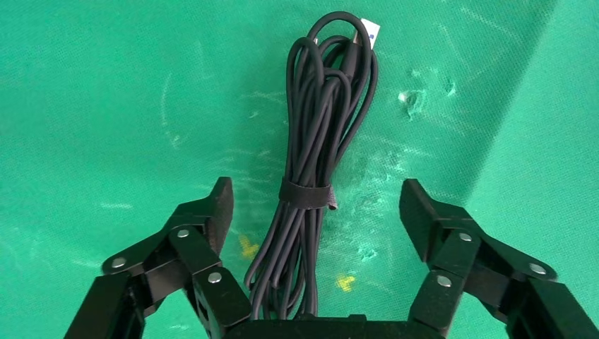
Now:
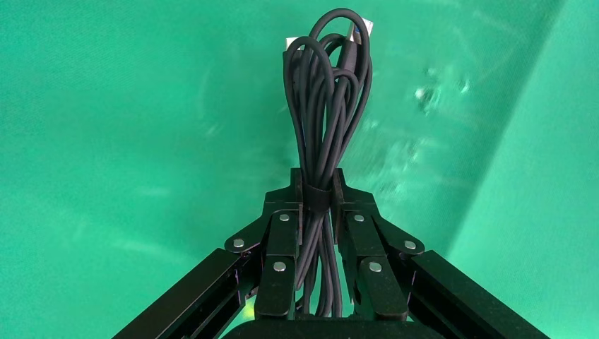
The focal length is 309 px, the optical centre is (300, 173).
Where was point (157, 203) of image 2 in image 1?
[119, 217]
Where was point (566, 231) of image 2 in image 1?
[560, 243]
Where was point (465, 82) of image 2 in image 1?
[452, 85]
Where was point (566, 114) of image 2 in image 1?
[561, 118]
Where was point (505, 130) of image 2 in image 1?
[495, 136]
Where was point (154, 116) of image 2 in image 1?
[113, 123]
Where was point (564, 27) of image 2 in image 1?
[558, 25]
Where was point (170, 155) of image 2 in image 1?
[132, 165]
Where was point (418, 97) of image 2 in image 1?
[401, 100]
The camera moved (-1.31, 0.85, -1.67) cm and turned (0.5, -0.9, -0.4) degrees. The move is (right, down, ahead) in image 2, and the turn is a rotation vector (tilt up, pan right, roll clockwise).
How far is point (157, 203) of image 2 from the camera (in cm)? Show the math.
Match in image 1: (119, 217)
Lens distortion: small
Corrected for the turn = (119, 217) rotated by (-0.5, 0.9, 0.4) degrees = (125, 218)
Disparity in x = 125 - 157 = -32 px
Pixels from centre = 125 - 300 = -175 px
Depth = (focal length · move right - pixels from centre · move ahead) / disparity = (309 · (-1.31) - (-175) · (-1.67)) / (-32) = (-404.79 - 292.25) / (-32) = -697.04 / (-32) = 21.8 cm
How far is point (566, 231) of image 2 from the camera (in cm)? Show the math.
Match in image 1: (560, 243)
Lens distortion: small
Corrected for the turn = (560, 243) rotated by (-0.5, 0.9, 0.4) degrees = (568, 249)
Disparity in y = 249 - 231 = 18 px
Pixels from centre = 249 - 173 = 76 px
Depth = (focal length · move down - pixels from centre · move ahead) / disparity = (309 · 0.85 - 76 · (-1.67)) / 18 = (262.65 - (-126.92)) / 18 = 389.57 / 18 = 21.6 cm
